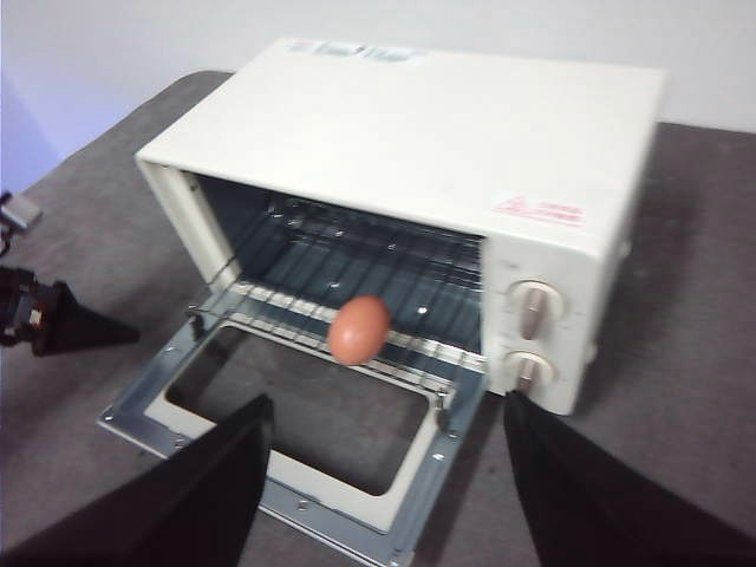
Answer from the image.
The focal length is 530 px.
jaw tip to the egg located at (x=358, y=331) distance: 11.3 inches
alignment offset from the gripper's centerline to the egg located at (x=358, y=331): 0.9 inches left; 4.4 inches down
